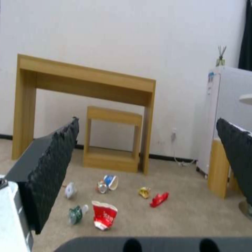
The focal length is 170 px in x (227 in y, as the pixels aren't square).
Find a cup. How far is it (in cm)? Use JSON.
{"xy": [104, 215], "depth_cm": 94.6}
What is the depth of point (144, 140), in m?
1.850
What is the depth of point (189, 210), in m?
1.259
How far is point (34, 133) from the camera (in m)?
2.183
